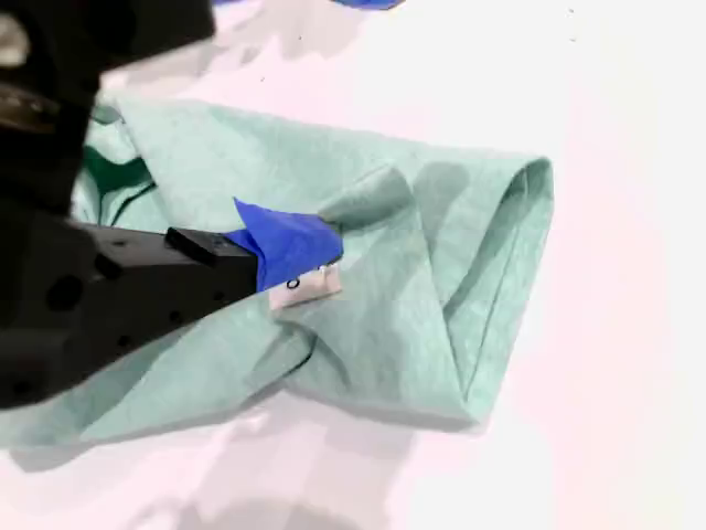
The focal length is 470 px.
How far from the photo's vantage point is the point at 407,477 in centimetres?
12.3

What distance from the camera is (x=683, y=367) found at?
107 mm

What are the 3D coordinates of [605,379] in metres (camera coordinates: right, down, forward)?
(0.052, 0.031, 0.111)

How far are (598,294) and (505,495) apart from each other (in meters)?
0.057

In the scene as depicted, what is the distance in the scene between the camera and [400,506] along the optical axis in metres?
0.121

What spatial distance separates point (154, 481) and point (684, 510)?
5.79 inches

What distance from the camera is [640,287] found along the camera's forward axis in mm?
118

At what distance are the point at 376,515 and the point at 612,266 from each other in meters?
0.092

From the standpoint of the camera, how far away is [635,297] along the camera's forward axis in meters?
0.117

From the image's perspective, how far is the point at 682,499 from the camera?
0.323ft

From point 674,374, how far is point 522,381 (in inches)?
1.26

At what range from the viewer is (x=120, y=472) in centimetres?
16.3

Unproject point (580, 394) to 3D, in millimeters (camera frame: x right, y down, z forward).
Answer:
(47, 36, 112)

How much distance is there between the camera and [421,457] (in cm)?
12.4

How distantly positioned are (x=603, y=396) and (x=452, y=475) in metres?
0.042

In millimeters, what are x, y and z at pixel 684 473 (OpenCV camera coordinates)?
(63, 49, 100)

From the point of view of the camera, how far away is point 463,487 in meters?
0.117
